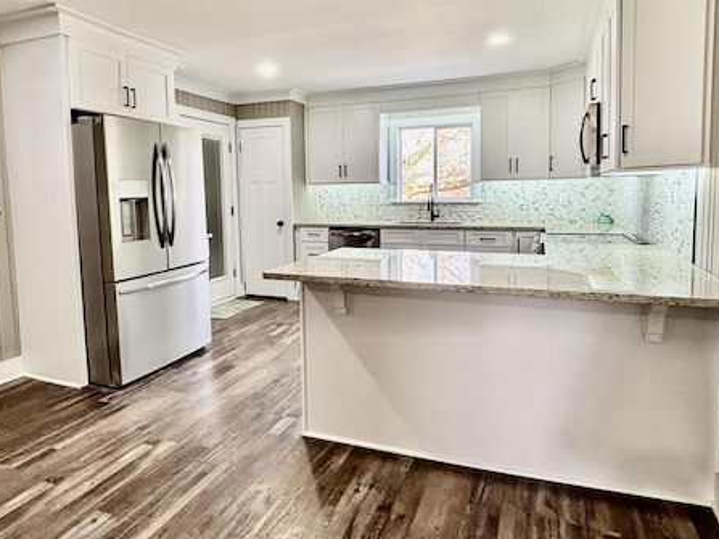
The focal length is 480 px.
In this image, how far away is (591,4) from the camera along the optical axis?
2.92 meters

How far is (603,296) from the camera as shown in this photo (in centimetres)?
176

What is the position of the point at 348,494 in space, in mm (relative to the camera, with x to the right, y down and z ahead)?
(-51, 956, 2165)

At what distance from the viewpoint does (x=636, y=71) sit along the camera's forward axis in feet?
7.21

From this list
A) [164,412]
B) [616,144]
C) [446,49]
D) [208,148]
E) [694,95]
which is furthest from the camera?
[208,148]

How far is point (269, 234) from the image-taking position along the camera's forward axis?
5.77 m

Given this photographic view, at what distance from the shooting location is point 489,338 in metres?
2.25

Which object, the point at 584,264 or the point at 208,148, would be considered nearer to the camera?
the point at 584,264

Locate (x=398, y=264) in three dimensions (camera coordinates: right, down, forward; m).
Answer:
(0.19, -0.03, 2.48)

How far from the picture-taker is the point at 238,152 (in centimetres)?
573

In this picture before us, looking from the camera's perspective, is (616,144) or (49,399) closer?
(616,144)

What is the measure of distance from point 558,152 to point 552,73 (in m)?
0.78

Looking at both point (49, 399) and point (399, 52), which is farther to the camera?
point (399, 52)

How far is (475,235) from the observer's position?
4.76 meters

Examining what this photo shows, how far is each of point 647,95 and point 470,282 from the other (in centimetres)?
121

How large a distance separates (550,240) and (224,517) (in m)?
2.79

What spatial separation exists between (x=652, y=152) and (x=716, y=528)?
1.52m

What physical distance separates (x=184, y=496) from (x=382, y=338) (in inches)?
43.7

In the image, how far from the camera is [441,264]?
2.45m

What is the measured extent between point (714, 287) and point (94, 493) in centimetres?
265

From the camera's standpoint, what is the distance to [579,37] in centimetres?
361

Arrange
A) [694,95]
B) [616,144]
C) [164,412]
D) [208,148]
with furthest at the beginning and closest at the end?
[208,148], [164,412], [616,144], [694,95]

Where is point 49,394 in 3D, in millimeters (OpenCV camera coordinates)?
(-2041, 812, 3236)
